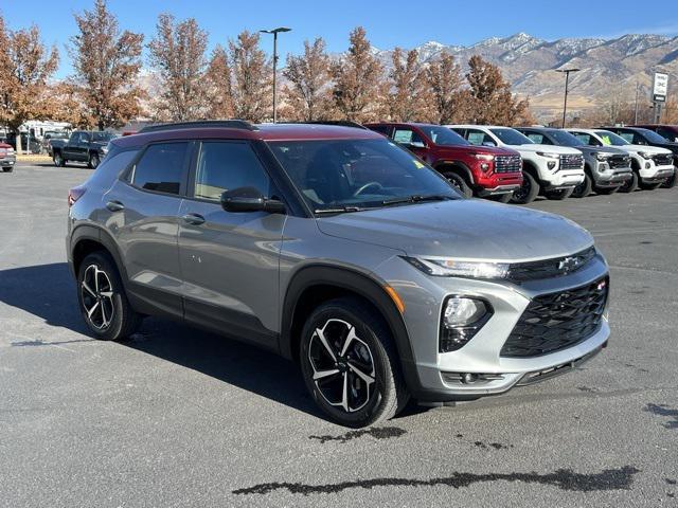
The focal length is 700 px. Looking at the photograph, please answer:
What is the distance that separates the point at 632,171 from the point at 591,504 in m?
18.4

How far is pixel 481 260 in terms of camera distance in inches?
140

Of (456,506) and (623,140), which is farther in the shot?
(623,140)

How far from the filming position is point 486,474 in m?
3.51

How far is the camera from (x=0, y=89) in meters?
42.8

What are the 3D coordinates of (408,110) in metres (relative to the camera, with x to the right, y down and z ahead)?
(4.71, -9.74, 47.47)

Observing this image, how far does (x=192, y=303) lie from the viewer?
193 inches

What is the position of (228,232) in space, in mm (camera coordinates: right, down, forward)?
(-721, -141, 4555)

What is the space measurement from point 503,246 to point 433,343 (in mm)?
632

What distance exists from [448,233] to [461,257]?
9.5 inches

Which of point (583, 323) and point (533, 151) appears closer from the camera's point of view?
point (583, 323)

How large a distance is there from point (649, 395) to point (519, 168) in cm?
1150

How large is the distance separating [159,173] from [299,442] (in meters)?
2.49

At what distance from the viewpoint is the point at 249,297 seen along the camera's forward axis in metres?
4.46

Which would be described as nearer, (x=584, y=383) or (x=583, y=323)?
(x=583, y=323)

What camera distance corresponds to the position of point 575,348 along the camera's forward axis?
389 centimetres

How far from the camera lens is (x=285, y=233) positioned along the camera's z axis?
4223 millimetres

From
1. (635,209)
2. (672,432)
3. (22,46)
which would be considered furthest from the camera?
(22,46)

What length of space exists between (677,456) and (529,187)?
1352 cm

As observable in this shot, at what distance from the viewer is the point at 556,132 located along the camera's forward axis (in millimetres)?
18766

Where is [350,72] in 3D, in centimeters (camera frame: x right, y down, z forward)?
(71, -1155, 4447)

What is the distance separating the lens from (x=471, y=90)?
49.2 metres

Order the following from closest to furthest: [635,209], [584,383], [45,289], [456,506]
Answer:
[456,506]
[584,383]
[45,289]
[635,209]
